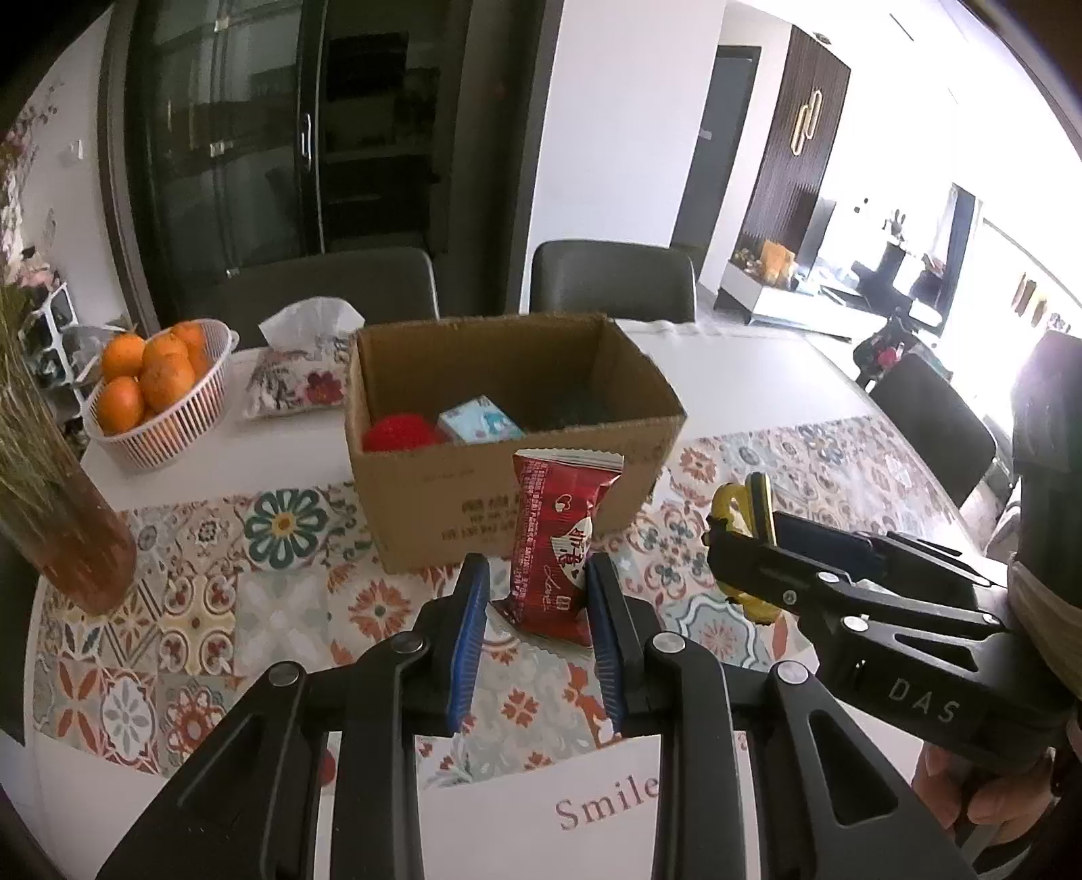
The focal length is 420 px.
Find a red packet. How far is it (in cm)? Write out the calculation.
Pixel: (557, 534)
Edges: (544, 635), (570, 451)
Size in the image = √((570 − 544)² + (635 − 451)²) = 186 px
Actual size ≈ 5.7 cm
Distance = focal length × actual size ÷ size in the image = 420 × 5.7 ÷ 186 = 12.9 cm
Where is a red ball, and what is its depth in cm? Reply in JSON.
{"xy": [400, 433], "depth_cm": 28.2}
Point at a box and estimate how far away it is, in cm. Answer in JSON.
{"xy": [473, 493], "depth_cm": 27.4}
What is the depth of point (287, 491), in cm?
37.2
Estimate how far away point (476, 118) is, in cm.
110.1
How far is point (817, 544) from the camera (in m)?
0.141
